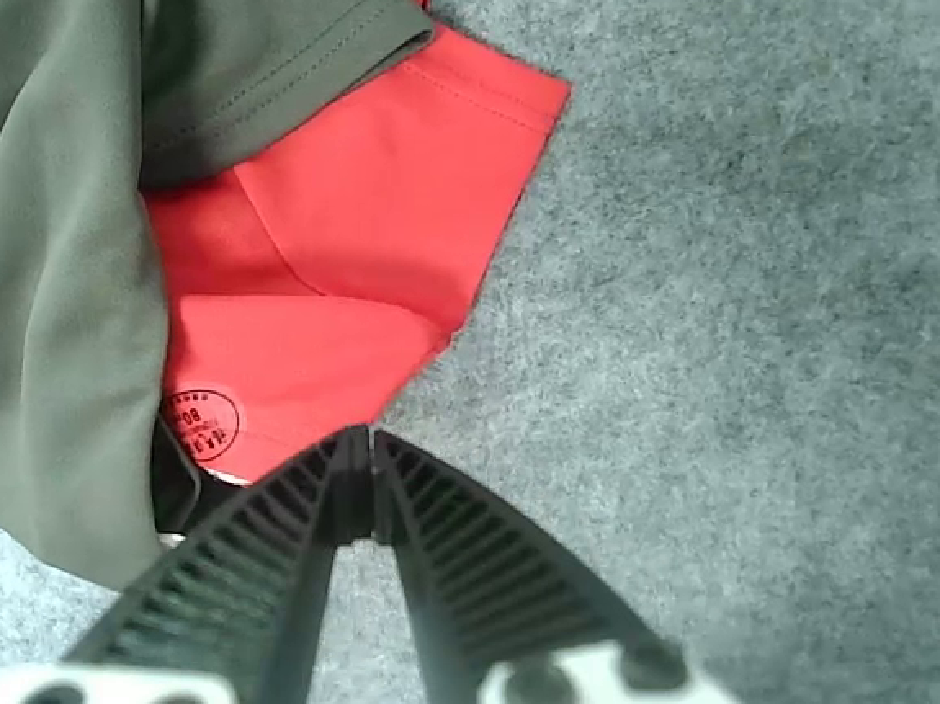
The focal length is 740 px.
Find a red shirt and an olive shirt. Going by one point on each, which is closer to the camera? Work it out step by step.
Red shirt: pixel (368, 219), depth ≈ 23.6 cm
Olive shirt: pixel (41, 173), depth ≈ 20.2 cm
Compare the depths: 20.2 < 23.6
Closer to the camera: olive shirt
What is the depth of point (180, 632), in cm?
8.3
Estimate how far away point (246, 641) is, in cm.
8.2
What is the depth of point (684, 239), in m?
0.239
